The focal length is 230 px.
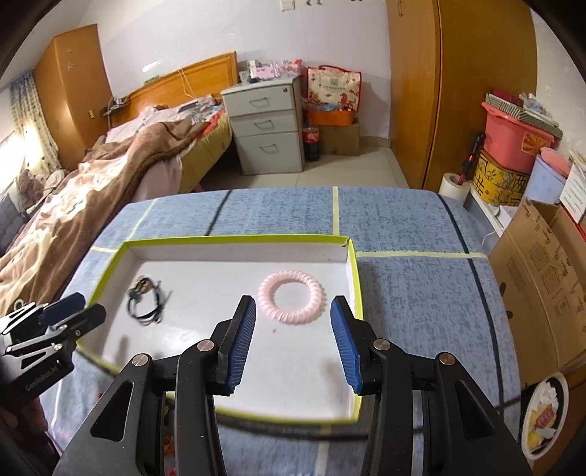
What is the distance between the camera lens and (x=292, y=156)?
125.5 centimetres

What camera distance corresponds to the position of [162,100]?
1.334 meters

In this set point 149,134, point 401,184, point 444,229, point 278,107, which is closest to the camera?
point 444,229

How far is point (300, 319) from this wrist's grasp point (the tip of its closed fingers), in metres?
0.053

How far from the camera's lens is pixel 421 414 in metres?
0.111

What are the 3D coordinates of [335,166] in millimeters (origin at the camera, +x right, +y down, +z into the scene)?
(276, -500, 1345)

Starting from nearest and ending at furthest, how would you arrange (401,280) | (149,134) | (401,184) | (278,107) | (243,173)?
(401,280) → (149,134) → (278,107) → (401,184) → (243,173)

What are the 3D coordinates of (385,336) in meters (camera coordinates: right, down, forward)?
(0.075, 0.073, 0.160)

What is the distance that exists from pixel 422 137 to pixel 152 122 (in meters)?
1.634

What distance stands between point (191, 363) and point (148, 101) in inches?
85.12

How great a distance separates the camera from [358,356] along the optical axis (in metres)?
0.071

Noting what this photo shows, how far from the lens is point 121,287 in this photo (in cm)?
22.2

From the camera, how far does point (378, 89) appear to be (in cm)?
119.8

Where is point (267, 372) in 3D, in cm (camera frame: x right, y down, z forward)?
(-1.8, 9.6, 15.2)

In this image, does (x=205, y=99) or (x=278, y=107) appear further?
(x=205, y=99)

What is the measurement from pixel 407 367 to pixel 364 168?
4.645 ft

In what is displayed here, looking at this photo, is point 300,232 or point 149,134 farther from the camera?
point 149,134

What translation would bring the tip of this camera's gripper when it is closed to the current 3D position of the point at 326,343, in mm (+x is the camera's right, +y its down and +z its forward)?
(26, 40, 34)

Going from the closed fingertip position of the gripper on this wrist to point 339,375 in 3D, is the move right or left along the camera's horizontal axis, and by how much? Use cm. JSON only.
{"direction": "right", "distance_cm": 3.5}

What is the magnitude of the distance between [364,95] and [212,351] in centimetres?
170.0

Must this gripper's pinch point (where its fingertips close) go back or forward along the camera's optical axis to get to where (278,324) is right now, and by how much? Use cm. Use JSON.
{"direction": "forward", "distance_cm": 5.0}

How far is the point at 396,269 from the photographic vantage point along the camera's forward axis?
20.1 cm

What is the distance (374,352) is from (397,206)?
0.233m

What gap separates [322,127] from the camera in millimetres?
1293

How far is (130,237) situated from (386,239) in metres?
0.364

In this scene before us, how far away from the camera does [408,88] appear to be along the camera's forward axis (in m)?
0.816
